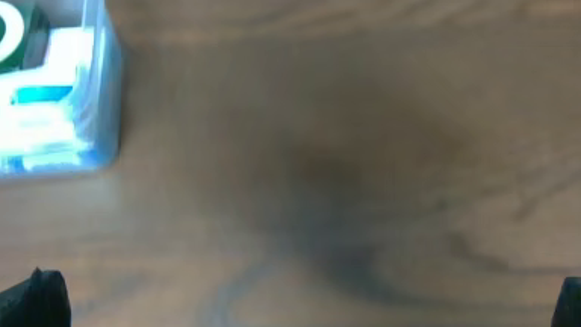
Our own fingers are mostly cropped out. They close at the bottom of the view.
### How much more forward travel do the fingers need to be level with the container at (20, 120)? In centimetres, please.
19.6 centimetres

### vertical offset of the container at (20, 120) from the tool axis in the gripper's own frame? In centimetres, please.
4.2 centimetres down

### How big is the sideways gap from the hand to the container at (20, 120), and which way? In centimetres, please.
17.4 centimetres to the left

